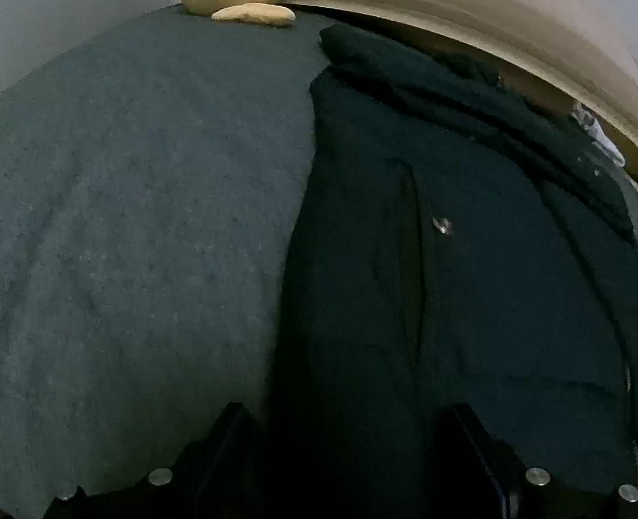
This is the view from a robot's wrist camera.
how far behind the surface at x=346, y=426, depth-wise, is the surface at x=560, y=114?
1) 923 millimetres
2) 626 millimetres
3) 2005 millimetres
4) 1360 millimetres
2
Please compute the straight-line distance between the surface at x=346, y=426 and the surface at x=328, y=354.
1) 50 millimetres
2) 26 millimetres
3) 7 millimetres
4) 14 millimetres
2
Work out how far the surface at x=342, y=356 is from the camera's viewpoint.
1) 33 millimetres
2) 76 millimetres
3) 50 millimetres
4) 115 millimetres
4
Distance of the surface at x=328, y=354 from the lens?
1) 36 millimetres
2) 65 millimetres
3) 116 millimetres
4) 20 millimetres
3
